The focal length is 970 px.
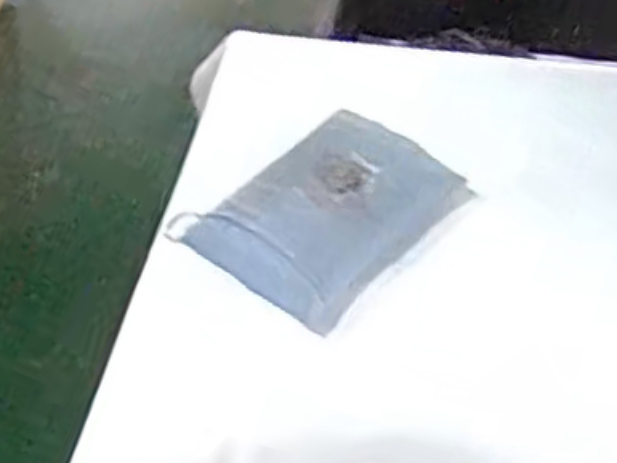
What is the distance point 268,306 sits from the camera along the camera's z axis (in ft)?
2.04

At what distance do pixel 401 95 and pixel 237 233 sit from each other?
300 millimetres

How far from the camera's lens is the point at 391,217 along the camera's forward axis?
649 mm

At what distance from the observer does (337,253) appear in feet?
2.05

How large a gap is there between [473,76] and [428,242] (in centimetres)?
20.1

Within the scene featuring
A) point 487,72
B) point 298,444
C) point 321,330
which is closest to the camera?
point 298,444

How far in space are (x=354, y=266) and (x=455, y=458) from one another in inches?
5.51

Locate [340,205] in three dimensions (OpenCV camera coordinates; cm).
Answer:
(2.1, -1.7, 64.1)

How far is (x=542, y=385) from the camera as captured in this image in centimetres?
60.6

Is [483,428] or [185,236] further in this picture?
[185,236]

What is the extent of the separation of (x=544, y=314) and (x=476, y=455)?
134 mm

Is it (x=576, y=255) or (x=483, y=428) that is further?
(x=576, y=255)

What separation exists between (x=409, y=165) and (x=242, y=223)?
0.12 metres

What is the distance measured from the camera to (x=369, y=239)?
635 millimetres

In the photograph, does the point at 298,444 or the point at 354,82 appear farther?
the point at 354,82

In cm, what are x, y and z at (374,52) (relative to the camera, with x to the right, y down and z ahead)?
(5.7, -15.5, 84.1)

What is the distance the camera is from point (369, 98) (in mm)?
930

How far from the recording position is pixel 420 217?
0.65 m

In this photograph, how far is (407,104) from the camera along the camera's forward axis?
0.87 m

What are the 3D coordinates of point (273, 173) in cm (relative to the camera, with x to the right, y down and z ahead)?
(-2.3, -3.8, 64.8)

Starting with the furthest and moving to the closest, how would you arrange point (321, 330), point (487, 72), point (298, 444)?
point (487, 72) → point (321, 330) → point (298, 444)

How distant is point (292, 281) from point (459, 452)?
0.15m

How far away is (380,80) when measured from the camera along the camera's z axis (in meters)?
0.89
